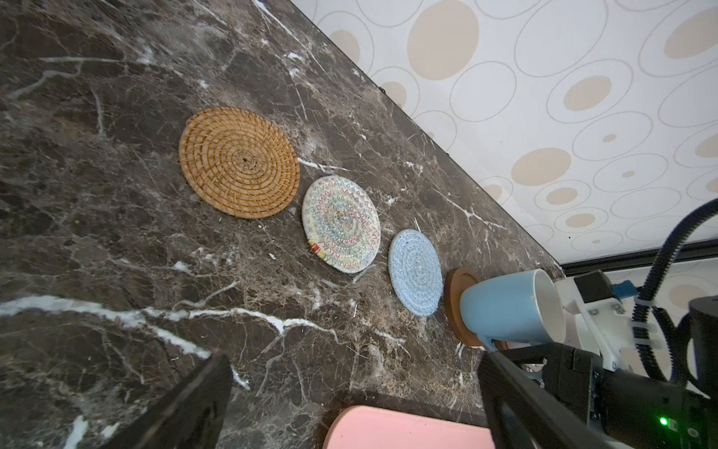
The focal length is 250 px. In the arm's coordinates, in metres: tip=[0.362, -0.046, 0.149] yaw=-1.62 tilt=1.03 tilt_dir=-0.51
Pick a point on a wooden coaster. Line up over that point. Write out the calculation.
Wooden coaster: at (460, 278)
Going straight down, the gripper lands at: (244, 357)
Gap right in the image ≈ 0.300 m
Gap up in the image ≈ 0.093 m
Image right, in the arm's axes = (cos(yaw), sin(yaw)) = (cos(-1.62), sin(-1.62)) = (-0.049, -0.999)
Image up, in the arm's axes = (-sin(yaw), cos(yaw)) = (0.999, -0.049)
Move = gap right * image right + gap up * image up = 0.300 * (-0.049, -0.999) + 0.093 * (0.999, -0.049) = (0.078, -0.304) m
Target = tip + move = (0.362, -0.046) + (0.078, -0.304) = (0.440, -0.350) m
Length of the move = sqrt(0.078^2 + (-0.304)^2) = 0.314 m
Lined up already (within 0.02 m)? 0.314 >= 0.02, so no
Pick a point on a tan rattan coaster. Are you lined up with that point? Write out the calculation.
Tan rattan coaster: at (238, 158)
Going straight down, the gripper lands at: (244, 357)
Gap right in the image ≈ -0.034 m
Gap up in the image ≈ 0.157 m
Image right, in the arm's axes = (cos(yaw), sin(yaw)) = (cos(-1.62), sin(-1.62)) = (-0.049, -0.999)
Image up, in the arm's axes = (-sin(yaw), cos(yaw)) = (0.999, -0.049)
Move = gap right * image right + gap up * image up = -0.034 * (-0.049, -0.999) + 0.157 * (0.999, -0.049) = (0.159, 0.026) m
Target = tip + move = (0.362, -0.046) + (0.159, 0.026) = (0.521, -0.020) m
Length of the move = sqrt(0.159^2 + 0.026^2) = 0.161 m
Lined up (within 0.02 m)? 0.161 >= 0.02, so no
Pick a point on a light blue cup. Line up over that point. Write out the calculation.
Light blue cup: at (509, 307)
Going straight down, the gripper lands at: (244, 357)
Gap right in the image ≈ 0.276 m
Gap up in the image ≈ 0.044 m
Image right, in the arm's axes = (cos(yaw), sin(yaw)) = (cos(-1.62), sin(-1.62)) = (-0.049, -0.999)
Image up, in the arm's axes = (-sin(yaw), cos(yaw)) = (0.999, -0.049)
Move = gap right * image right + gap up * image up = 0.276 * (-0.049, -0.999) + 0.044 * (0.999, -0.049) = (0.030, -0.278) m
Target = tip + move = (0.362, -0.046) + (0.030, -0.278) = (0.392, -0.324) m
Length of the move = sqrt(0.030^2 + (-0.278)^2) = 0.280 m
Lined up already (within 0.02 m)? 0.280 >= 0.02, so no
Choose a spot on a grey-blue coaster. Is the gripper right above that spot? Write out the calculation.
Grey-blue coaster: at (415, 267)
Going straight down, the gripper lands at: (244, 357)
Gap right in the image ≈ 0.202 m
Gap up in the image ≈ 0.095 m
Image right, in the arm's axes = (cos(yaw), sin(yaw)) = (cos(-1.62), sin(-1.62)) = (-0.049, -0.999)
Image up, in the arm's axes = (-sin(yaw), cos(yaw)) = (0.999, -0.049)
Move = gap right * image right + gap up * image up = 0.202 * (-0.049, -0.999) + 0.095 * (0.999, -0.049) = (0.085, -0.206) m
Target = tip + move = (0.362, -0.046) + (0.085, -0.206) = (0.447, -0.252) m
Length of the move = sqrt(0.085^2 + (-0.206)^2) = 0.223 m
Lined up (within 0.02 m)? 0.223 >= 0.02, so no
